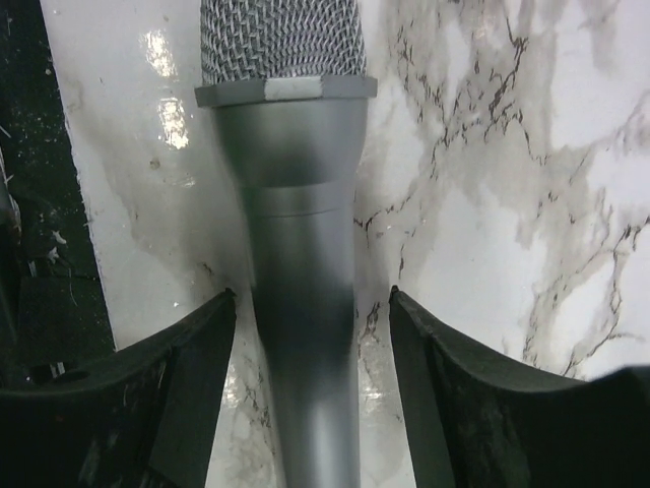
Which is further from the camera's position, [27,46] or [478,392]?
[27,46]

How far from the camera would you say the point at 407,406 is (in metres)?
0.115

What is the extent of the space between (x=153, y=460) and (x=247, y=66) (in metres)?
0.085

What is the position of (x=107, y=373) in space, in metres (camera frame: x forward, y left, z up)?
(0.074, 0.041, -0.024)

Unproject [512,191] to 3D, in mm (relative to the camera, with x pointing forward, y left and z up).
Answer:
(154, -72, 21)

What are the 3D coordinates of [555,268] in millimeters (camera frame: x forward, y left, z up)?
(165, -95, -9)

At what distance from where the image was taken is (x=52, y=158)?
0.447ft

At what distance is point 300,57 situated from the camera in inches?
3.52

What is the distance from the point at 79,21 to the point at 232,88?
0.074 meters

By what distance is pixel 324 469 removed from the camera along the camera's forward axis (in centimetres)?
13.6

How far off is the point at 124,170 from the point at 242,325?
71mm

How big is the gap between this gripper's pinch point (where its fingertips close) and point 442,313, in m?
0.056

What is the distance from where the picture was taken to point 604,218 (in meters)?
0.162

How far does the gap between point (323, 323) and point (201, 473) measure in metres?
0.052

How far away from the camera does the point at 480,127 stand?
146 mm

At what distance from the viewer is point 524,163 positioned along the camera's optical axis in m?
0.152

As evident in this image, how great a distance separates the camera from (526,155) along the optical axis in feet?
0.496

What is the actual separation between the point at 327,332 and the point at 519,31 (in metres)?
0.124

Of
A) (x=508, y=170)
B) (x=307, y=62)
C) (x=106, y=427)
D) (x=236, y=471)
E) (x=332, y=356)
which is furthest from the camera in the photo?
(x=236, y=471)

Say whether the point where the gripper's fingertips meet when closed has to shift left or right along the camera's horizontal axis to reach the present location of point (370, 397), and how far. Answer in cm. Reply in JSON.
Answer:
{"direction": "right", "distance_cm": 2.4}

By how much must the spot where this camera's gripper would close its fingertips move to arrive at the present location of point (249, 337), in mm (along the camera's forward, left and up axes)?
(9, 25, -16)

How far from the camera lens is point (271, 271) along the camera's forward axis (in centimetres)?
11.3

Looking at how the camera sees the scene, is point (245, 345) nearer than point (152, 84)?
No

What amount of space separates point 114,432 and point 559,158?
0.543 feet

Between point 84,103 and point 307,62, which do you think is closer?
point 307,62

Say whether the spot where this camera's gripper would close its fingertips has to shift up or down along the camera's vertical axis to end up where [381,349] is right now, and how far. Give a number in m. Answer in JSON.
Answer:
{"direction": "down", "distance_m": 0.023}

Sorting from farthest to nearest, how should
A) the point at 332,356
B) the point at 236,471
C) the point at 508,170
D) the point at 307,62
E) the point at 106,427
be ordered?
the point at 236,471
the point at 508,170
the point at 332,356
the point at 307,62
the point at 106,427
